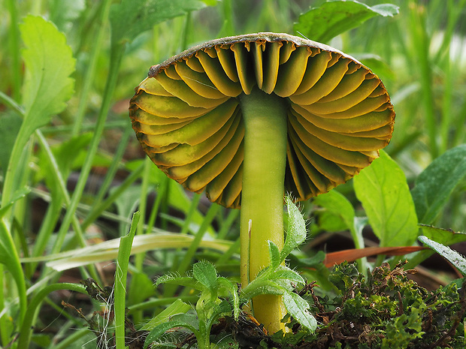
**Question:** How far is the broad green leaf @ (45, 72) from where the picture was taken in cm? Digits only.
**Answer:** 11.5

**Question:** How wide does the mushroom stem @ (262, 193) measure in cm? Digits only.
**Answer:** 0.6

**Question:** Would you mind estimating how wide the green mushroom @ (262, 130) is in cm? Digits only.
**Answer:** 3.7

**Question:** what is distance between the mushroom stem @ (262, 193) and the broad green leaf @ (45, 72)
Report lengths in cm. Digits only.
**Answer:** 4.3

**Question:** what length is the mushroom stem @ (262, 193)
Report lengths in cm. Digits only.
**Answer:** 3.4

